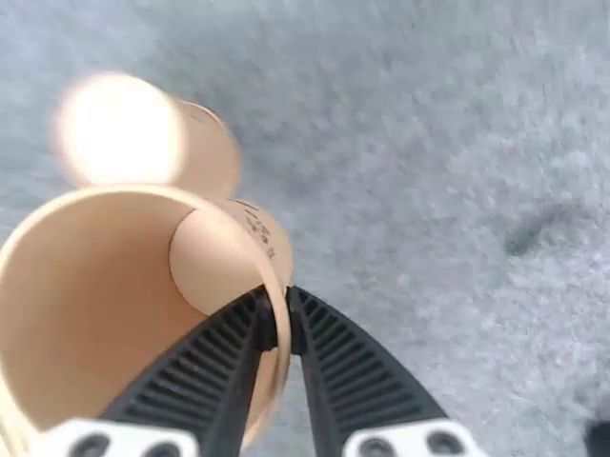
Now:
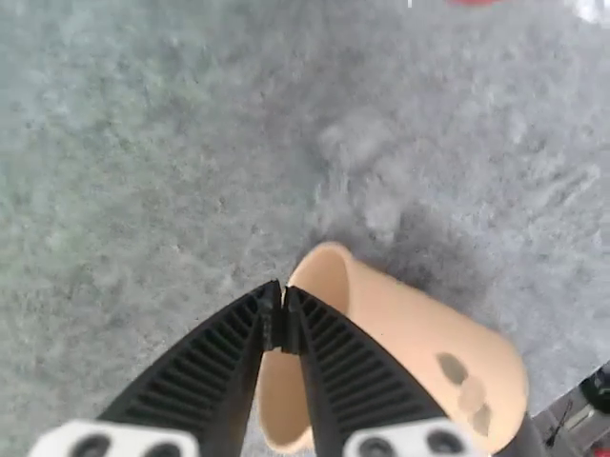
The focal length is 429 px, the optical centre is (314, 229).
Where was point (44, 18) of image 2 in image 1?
[441, 156]
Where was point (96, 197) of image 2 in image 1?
[436, 264]
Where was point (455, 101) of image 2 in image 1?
out of view
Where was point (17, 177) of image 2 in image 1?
[396, 242]
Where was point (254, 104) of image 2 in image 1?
[548, 230]
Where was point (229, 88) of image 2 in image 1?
[535, 217]
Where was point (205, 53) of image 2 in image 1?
[527, 194]
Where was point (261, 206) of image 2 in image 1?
[534, 295]
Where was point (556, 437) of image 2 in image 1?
out of view
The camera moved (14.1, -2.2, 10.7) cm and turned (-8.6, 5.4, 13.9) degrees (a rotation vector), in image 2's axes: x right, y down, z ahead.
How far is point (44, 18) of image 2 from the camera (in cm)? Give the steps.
In image 1: (441, 156)
Lens distortion: small
Corrected for the turn = (441, 156) rotated by (8.6, -5.4, -13.9) degrees = (373, 66)
Disparity in x = 373 - 44 = 329 px
Pixels from centre = 373 - 314 = 59 px
Depth = (focal length * move right - pixels from centre * move ahead) / disparity = (429 * 14.1 - 59 * 10.7) / 329 = (6048.9 - 631.3) / 329 = 5417.6 / 329 = 16.5 cm
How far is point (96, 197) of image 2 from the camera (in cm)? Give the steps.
In image 1: (436, 264)
Lens distortion: small
Corrected for the turn = (436, 264) rotated by (8.6, -5.4, -13.9) degrees = (391, 175)
Disparity in x = 391 - 96 = 295 px
Pixels from centre = 391 - 314 = 77 px
Depth = (focal length * move right - pixels from centre * move ahead) / disparity = (429 * 14.1 - 77 * 10.7) / 295 = (6048.9 - 823.9) / 295 = 5225 / 295 = 17.7 cm
